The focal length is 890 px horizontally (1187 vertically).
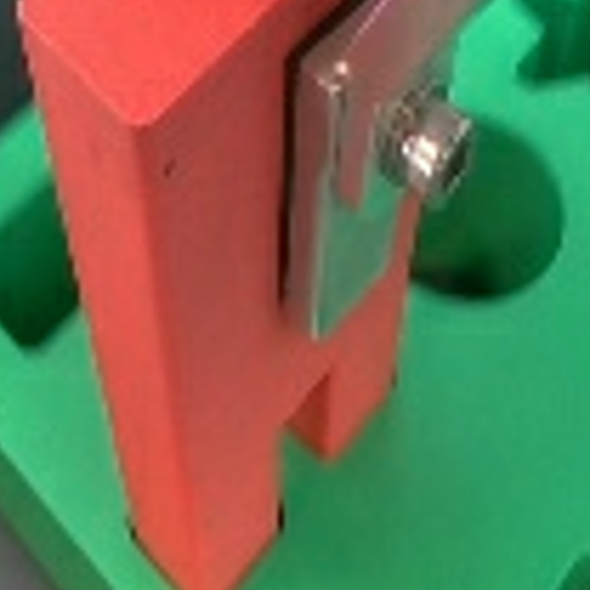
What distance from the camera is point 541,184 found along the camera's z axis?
26.3 centimetres

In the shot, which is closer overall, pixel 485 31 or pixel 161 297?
pixel 161 297

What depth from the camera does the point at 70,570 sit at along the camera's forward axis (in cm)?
21.2

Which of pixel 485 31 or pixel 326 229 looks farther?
pixel 485 31

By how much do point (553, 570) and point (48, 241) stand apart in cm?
15.2

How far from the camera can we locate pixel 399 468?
0.680 feet

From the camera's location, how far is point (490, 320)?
0.753 feet

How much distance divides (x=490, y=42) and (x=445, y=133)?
0.17 meters

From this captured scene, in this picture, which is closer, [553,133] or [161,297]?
[161,297]

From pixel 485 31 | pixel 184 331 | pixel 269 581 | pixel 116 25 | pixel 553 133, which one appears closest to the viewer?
pixel 116 25

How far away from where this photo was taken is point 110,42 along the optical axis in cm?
11.0

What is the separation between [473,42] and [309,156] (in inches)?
6.83

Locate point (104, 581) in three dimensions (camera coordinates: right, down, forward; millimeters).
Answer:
(-42, 48, 191)

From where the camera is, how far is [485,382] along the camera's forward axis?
0.723 feet

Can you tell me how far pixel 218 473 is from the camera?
163 mm

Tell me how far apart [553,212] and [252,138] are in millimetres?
157

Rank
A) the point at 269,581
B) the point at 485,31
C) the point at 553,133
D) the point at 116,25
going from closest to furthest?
the point at 116,25, the point at 269,581, the point at 553,133, the point at 485,31

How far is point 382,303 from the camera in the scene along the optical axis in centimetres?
18.3

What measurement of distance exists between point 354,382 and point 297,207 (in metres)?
0.07

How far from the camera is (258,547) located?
19.2 centimetres

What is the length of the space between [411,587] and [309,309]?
70 millimetres

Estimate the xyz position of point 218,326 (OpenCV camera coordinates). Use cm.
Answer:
(-1.2, 0.4, 13.8)

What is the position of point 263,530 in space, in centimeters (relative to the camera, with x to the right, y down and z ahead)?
(-0.7, 3.9, 19.0)
